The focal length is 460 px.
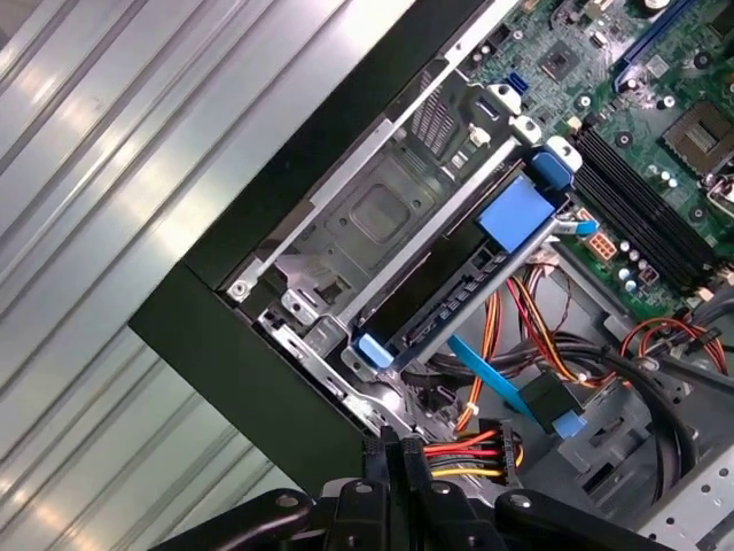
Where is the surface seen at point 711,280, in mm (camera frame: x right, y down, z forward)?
(234, -1, 304)

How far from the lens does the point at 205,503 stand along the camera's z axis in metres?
0.37

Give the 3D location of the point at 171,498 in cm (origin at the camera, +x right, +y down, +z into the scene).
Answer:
(-16.1, 17.9, 37.1)

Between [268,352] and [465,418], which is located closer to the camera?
[268,352]

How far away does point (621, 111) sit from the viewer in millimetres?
317

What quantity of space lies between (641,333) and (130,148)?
41.4cm

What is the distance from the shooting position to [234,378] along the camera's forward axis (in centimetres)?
18.2

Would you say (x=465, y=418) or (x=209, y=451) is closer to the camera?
(x=465, y=418)

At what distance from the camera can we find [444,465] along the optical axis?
173mm

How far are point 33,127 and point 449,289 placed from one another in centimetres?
35.6

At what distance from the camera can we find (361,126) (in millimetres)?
173

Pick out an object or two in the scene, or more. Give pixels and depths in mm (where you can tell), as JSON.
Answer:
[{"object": "disk", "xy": [453, 301], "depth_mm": 201}, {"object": "metal drive cage", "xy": [367, 219], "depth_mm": 344}, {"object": "blue flat cable", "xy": [505, 385]}]

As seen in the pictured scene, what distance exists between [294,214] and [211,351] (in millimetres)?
64

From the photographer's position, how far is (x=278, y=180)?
0.17m

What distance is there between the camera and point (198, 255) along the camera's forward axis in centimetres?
17.8

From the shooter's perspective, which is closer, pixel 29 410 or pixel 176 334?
pixel 176 334

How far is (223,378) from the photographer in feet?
0.60

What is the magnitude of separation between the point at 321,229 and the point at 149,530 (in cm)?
28.9
